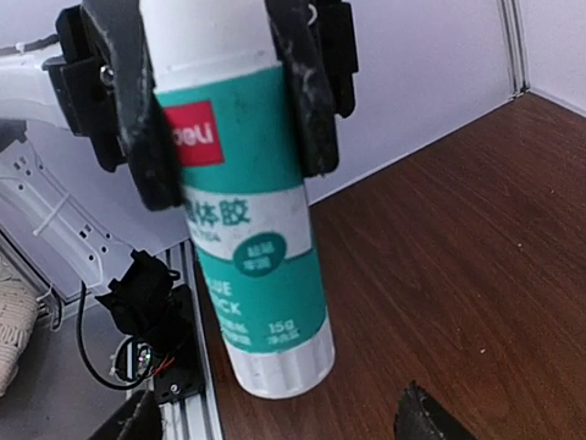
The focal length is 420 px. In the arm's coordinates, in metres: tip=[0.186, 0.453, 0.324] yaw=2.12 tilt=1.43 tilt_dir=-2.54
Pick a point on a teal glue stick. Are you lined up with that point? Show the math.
Teal glue stick: at (221, 95)
Where the gripper would land if lowered straight down: (278, 413)
Offset right in the picture ≈ 0.020 m (measured parallel to the ground, though from here the point appears left of the landing spot)
Offset up in the picture ≈ 0.009 m
Picture right, in the arm's axes = (cos(yaw), sin(yaw)) = (cos(2.12), sin(2.12)) = (-0.522, 0.853)
Picture up, in the arm's axes = (-sin(yaw), cos(yaw)) = (-0.853, -0.522)
Move = offset right * picture right + offset up * picture up = 0.020 * (-0.522, 0.853) + 0.009 * (-0.853, -0.522) = (-0.018, 0.012) m
Target = tip + move = (0.186, 0.453) + (-0.018, 0.012) = (0.168, 0.465) m
Length of the move = sqrt((-0.018)^2 + 0.012^2) = 0.022 m
Lined up (within 0.02 m)? 0.022 >= 0.02, so no
